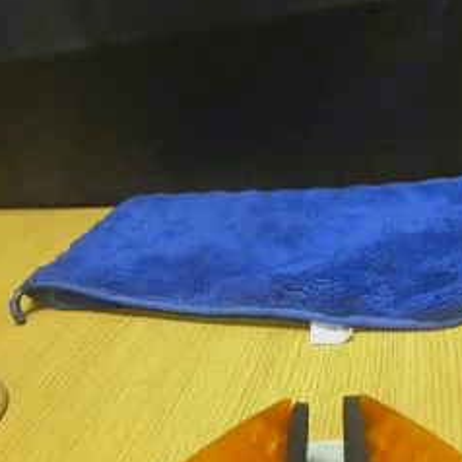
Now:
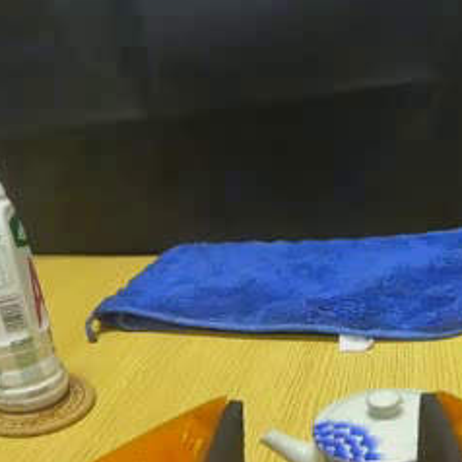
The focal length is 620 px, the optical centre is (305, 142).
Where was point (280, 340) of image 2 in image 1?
[237, 328]
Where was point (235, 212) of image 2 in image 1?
[202, 158]
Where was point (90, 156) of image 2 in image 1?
[40, 98]
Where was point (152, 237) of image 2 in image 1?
[110, 189]
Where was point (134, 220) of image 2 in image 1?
[85, 172]
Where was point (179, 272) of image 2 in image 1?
[127, 234]
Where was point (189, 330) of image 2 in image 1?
[130, 312]
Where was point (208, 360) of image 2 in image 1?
[148, 353]
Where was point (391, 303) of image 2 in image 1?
[376, 281]
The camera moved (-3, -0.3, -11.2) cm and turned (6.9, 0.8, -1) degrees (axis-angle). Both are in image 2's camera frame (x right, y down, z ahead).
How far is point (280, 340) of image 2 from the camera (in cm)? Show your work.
Same point in image 1: (237, 328)
Lens distortion: too large to triangulate
Depth by eye ~ 46.6 cm
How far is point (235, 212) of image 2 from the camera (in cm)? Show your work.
Same point in image 1: (202, 158)
Lens distortion: too large to triangulate
Depth by eye ~ 71.2 cm
